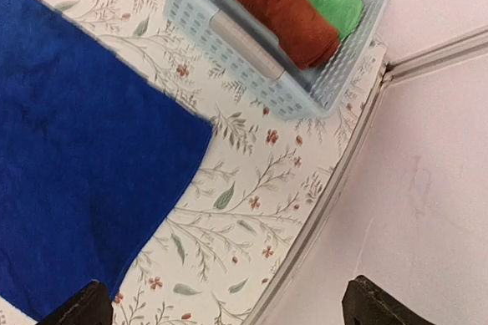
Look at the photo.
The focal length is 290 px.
to get centred horizontally in the frame, the blue towel at 76,156 needs to go right.
Measured along the camera's axes, the move that sends the blue towel at 76,156 to where the basket at 200,6 is comes to 12.4cm right, 13.0cm up and 3.0cm back.
